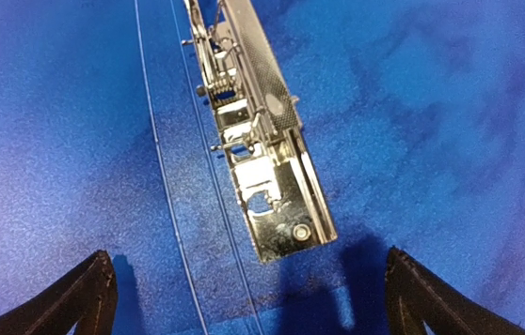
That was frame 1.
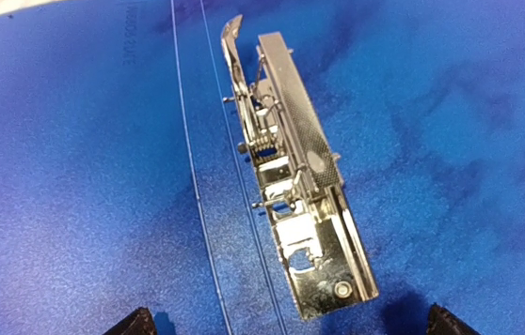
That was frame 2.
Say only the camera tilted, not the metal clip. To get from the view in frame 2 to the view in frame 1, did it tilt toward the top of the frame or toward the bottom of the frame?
toward the bottom of the frame
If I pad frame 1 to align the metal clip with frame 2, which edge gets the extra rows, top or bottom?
top
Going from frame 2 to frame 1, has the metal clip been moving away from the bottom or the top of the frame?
the bottom
